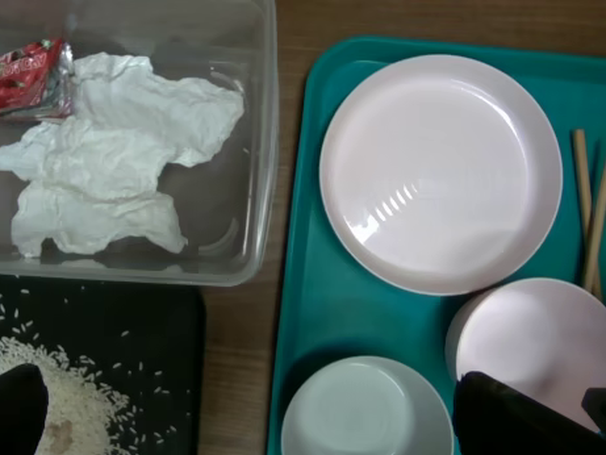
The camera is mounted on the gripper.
Since the red wrapper near (16, 87) won't move, the plate near (442, 171) must go to the left in the image to meet it.
Measured against the red wrapper near (16, 87), the teal tray near (349, 316) falls to the right in the image.
In this shot, the vertical image direction of the teal tray near (349, 316) with respect to the red wrapper near (16, 87) is down.
